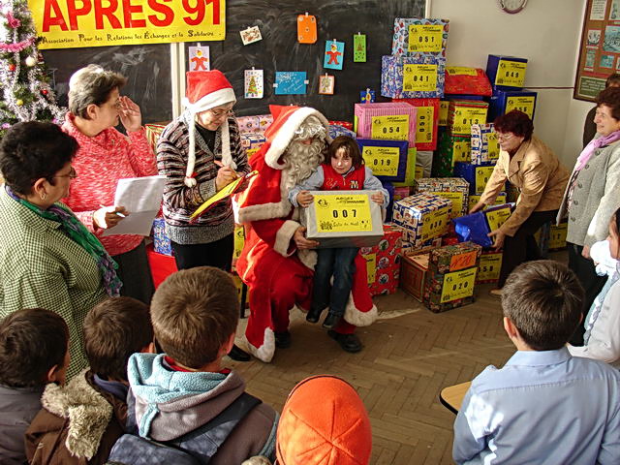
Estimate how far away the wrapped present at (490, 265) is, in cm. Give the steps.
Edge pixels: (489, 250), (489, 283)
Real size: about 26.9 cm
Size in the image = 283 - 250 = 33 px
Focal length: about 610 px
Depth = focal length * real size / size in the image = 610 * 26.9 / 33 = 497.2 cm
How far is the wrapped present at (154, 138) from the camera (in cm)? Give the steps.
Edge pixels: (154, 123), (154, 151)
Real size: about 21.4 cm
Size in the image = 151 - 123 = 28 px
Depth = focal length * real size / size in the image = 610 * 21.4 / 28 = 466.2 cm
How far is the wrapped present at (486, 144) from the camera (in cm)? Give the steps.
Edge pixels: (485, 123), (485, 164)
Real size: about 37.3 cm
Size in the image = 164 - 123 = 41 px
Depth = focal length * real size / size in the image = 610 * 37.3 / 41 = 555.0 cm
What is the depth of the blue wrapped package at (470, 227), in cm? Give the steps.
Edge pixels: (454, 229), (489, 229)
Real size: about 29.0 cm
Size in the image = 489 - 454 = 35 px
Depth = focal length * real size / size in the image = 610 * 29.0 / 35 = 505.4 cm
